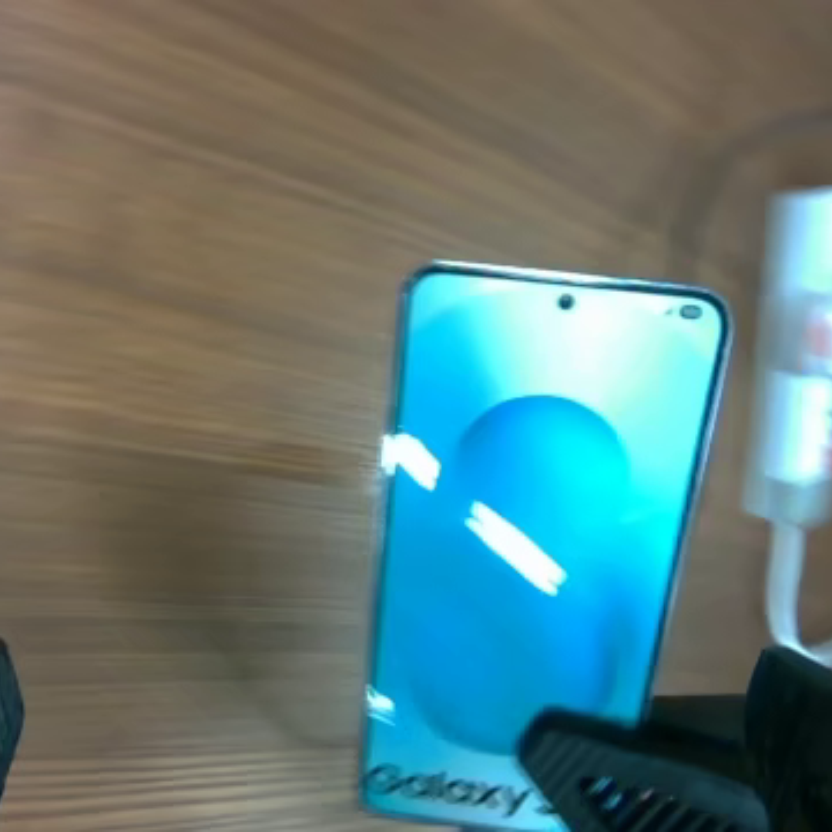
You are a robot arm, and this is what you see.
hand move to the phone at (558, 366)	right 35 mm, up 12 mm, forward 77 mm
